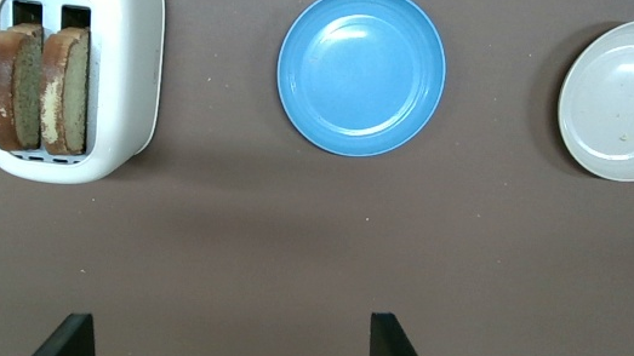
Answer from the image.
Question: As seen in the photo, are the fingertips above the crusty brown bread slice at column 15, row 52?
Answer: No.

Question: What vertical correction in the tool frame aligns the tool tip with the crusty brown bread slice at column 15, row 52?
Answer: About 4.6 inches up.

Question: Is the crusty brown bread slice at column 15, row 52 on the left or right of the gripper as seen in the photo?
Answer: Looks like left.

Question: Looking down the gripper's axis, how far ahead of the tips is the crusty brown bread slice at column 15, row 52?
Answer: 8.2 inches.

